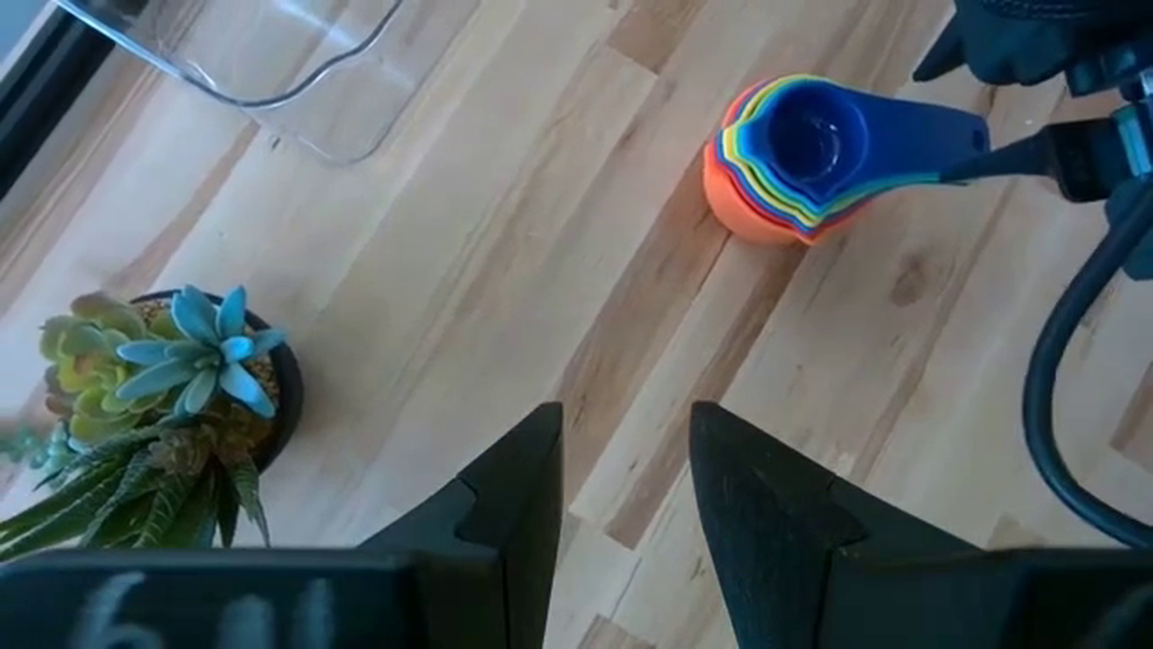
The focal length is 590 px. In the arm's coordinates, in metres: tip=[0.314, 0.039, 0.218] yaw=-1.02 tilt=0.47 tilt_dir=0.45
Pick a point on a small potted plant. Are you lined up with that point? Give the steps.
Small potted plant: at (163, 390)
Spot straight below the gripper: (578, 410)
Gap right in the image ~ -0.181 m
Gap up in the image ~ 0.010 m
Image right, in the arm's axes = (cos(yaw), sin(yaw)) = (cos(-1.02), sin(-1.02)) = (0.523, -0.852)
Image up, in the arm's axes = (-sin(yaw), cos(yaw)) = (0.852, 0.523)
Move = gap right * image right + gap up * image up = -0.181 * (0.523, -0.852) + 0.010 * (0.852, 0.523) = (-0.086, 0.159) m
Goal = tip + move = (0.314, 0.039) + (-0.086, 0.159) = (0.228, 0.198) m
Distance to move = sqrt((-0.086)**2 + 0.159**2) = 0.181 m
Lined up (within 0.02 m)? 0.181 >= 0.02, so no
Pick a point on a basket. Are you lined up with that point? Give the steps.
Basket: at (271, 53)
Spot straight below the gripper: (578, 410)
Gap right in the image ~ -0.182 m
Gap up in the image ~ 0.209 m
Image right, in the arm's axes = (cos(yaw), sin(yaw)) = (cos(-1.02), sin(-1.02)) = (0.523, -0.852)
Image up, in the arm's axes = (-sin(yaw), cos(yaw)) = (0.852, 0.523)
Move = gap right * image right + gap up * image up = -0.182 * (0.523, -0.852) + 0.209 * (0.852, 0.523) = (0.083, 0.264) m
Goal = tip + move = (0.314, 0.039) + (0.083, 0.264) = (0.397, 0.303) m
Distance to move = sqrt(0.083**2 + 0.264**2) = 0.277 m
Lined up (within 0.02 m)? 0.277 >= 0.02, so no
